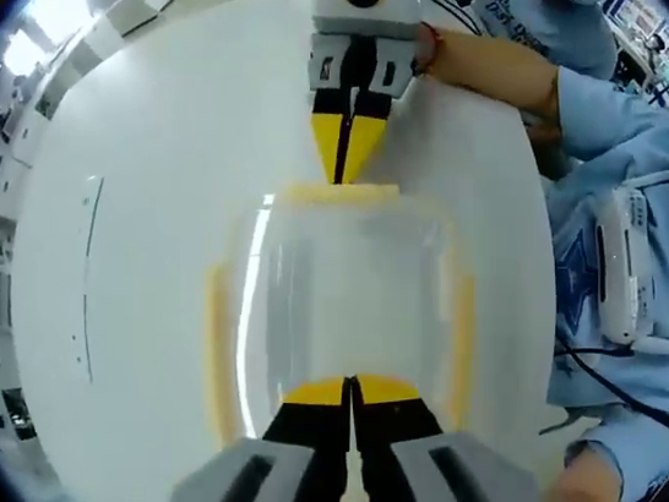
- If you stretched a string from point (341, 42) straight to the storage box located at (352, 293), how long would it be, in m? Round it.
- I'd say 0.20m.
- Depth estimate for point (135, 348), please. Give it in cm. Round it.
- It's 21cm away.
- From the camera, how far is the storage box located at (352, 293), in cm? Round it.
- About 20cm.
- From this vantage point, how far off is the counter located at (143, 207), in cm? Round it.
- Depth: 24cm.
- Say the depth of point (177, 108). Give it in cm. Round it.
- Close to 26cm.
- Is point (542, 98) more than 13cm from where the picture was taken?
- Yes.
